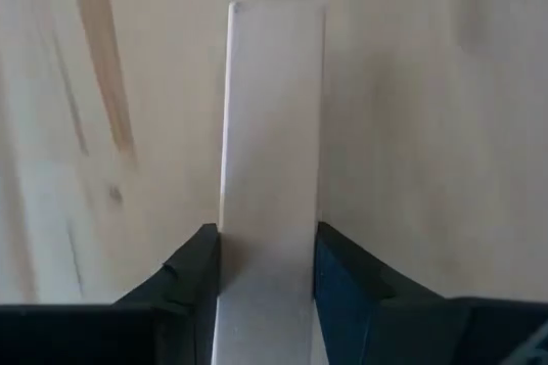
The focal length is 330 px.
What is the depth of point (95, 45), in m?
0.123
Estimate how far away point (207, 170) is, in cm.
12.3
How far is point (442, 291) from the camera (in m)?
0.125
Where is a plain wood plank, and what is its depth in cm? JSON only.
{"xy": [267, 218], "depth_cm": 9.2}
